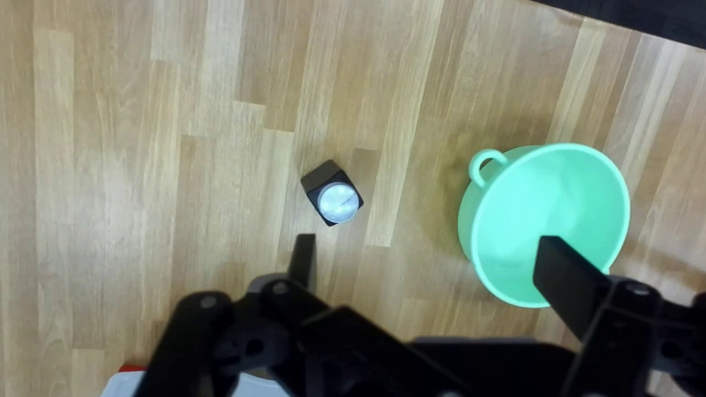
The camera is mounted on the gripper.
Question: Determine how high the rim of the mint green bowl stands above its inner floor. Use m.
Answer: Approximately 0.058 meters.

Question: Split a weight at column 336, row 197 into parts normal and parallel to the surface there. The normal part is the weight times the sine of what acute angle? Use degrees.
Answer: Approximately 80 degrees.

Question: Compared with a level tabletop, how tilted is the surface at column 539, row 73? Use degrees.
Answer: Approximately 0 degrees.

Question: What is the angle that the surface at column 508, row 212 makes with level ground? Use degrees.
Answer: Approximately 5 degrees.

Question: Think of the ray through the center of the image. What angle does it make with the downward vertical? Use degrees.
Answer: Approximately 19 degrees.

